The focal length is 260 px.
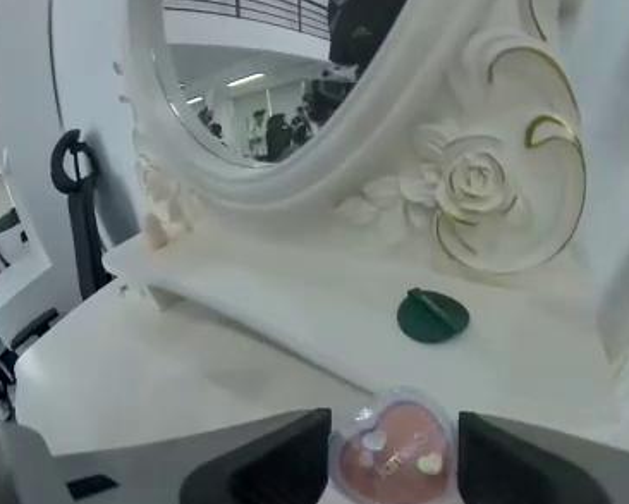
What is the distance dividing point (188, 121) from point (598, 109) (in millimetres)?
487

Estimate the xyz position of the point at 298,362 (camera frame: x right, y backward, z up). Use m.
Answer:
(-0.022, -0.271, -0.117)

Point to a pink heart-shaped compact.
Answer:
[390,454]

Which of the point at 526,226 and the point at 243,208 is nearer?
the point at 526,226

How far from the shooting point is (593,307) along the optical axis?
0.14m

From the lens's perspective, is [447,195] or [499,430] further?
[447,195]

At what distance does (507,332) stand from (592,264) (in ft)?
0.33

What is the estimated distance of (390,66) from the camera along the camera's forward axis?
0.571ft

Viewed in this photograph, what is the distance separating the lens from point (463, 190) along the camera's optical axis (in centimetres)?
16.8

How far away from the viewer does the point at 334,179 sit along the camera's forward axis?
24.3 centimetres

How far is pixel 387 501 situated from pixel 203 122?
1.558 feet

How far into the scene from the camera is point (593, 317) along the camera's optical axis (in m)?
0.13

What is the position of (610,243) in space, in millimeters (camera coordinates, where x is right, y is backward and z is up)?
(228, -121, 18)

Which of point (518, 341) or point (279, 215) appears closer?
point (518, 341)

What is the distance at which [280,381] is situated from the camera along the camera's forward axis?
26.0 centimetres

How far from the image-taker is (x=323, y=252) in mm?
305

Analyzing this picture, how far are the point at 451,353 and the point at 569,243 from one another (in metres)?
0.13

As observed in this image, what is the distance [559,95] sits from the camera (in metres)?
0.11
